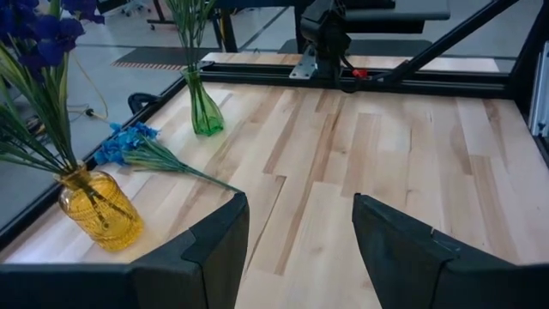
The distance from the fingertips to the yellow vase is 32.4 centimetres.
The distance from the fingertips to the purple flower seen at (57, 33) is 23.1 centimetres.
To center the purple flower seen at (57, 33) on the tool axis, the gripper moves 17.6 centimetres left and 7.3 centimetres up.
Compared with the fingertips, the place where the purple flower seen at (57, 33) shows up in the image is higher.
